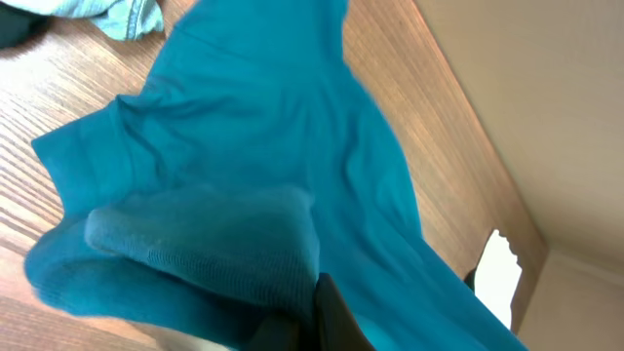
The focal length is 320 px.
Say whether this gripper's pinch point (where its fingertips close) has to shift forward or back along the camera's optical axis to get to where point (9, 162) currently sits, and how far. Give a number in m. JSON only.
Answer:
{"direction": "forward", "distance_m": 0.185}

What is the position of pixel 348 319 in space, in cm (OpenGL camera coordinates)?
(0.7, -3.0, -6.6)

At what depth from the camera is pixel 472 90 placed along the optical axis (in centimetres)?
63.7

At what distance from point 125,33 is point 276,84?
16.9 cm

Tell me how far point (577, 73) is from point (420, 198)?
12.24 inches

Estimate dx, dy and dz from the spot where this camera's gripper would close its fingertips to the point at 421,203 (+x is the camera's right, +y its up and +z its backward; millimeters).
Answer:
(212, -19, -521)

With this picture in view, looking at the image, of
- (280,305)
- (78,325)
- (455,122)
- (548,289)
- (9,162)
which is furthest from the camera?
(548,289)

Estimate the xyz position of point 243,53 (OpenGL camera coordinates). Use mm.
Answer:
(-83, 146, -374)

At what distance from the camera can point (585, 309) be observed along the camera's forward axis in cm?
90.0

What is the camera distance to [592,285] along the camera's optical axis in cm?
91.9

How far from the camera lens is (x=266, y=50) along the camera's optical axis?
1.278ft

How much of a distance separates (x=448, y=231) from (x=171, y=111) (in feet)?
1.926

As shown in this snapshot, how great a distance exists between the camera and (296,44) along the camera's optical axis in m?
0.414

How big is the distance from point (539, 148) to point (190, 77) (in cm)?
69.2

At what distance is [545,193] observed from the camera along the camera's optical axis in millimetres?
779

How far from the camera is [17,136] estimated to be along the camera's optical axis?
282 millimetres

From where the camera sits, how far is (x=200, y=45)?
1.150 feet

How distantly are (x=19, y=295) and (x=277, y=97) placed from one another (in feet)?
1.083

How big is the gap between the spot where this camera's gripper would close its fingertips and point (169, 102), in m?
0.301

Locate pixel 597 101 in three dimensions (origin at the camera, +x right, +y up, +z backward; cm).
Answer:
(45.3, 11.9, -49.9)

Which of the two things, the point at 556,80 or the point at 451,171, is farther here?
the point at 451,171

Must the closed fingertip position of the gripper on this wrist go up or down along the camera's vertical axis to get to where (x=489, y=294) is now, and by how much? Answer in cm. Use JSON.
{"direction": "down", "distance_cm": 26.7}

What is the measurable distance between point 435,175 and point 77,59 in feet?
1.918

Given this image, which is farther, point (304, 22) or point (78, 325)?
point (304, 22)

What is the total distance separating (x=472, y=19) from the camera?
0.506 meters

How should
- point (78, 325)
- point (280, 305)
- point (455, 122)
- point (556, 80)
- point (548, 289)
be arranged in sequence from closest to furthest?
point (280, 305) < point (78, 325) < point (556, 80) < point (455, 122) < point (548, 289)

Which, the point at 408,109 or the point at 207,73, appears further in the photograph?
the point at 408,109
